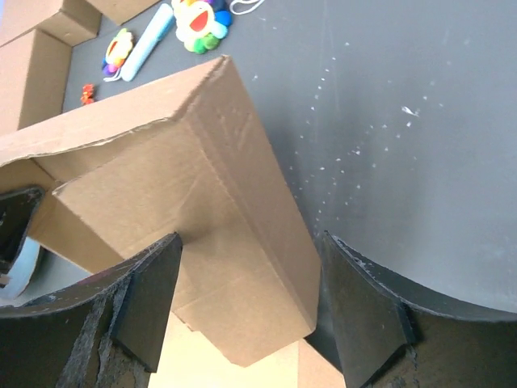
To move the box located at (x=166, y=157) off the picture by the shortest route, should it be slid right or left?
left

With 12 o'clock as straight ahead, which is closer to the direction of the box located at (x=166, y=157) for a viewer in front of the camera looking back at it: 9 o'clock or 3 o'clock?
3 o'clock

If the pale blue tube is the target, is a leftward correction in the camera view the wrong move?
no

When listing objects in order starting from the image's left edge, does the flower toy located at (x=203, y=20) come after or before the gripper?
before

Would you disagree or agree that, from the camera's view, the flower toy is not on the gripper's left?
disagree

